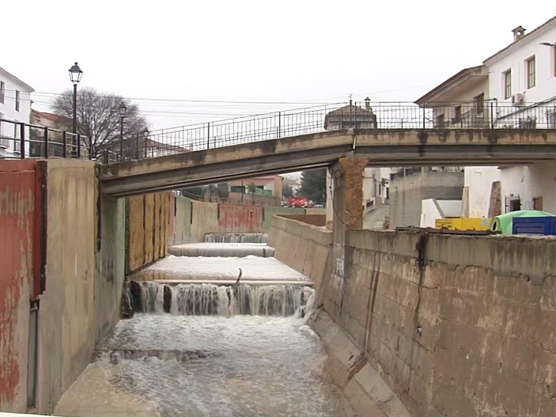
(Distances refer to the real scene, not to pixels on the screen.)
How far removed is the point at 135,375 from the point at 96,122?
4316 cm

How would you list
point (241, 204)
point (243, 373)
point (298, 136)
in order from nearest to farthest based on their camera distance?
point (243, 373) → point (298, 136) → point (241, 204)

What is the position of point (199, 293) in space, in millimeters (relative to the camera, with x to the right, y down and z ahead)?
(-2813, 3042, 23966)

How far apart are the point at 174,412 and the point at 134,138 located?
448 inches

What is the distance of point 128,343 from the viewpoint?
19567mm

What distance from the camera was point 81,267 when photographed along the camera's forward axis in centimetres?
1639

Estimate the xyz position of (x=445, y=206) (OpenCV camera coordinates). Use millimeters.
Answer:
(9048, -85, 35775)

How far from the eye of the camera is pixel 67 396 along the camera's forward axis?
14264mm

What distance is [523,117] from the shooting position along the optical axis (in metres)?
27.5

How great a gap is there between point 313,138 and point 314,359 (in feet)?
22.2

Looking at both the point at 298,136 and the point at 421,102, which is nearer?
the point at 298,136

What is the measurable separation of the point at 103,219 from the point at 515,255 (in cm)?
1432

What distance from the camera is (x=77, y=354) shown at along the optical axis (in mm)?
15689

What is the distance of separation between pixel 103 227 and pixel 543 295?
594 inches

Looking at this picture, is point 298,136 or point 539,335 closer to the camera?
point 539,335

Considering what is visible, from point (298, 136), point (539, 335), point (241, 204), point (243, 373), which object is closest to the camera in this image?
point (539, 335)

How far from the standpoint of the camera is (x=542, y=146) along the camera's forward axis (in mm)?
22136

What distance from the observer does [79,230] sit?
16403 mm

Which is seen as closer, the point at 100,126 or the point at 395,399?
the point at 395,399

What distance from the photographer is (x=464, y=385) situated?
375 inches

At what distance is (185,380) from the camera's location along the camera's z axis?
647 inches

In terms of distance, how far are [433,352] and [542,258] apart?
3.56 meters

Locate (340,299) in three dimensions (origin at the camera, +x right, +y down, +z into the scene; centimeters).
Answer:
(187, 272, 1985)
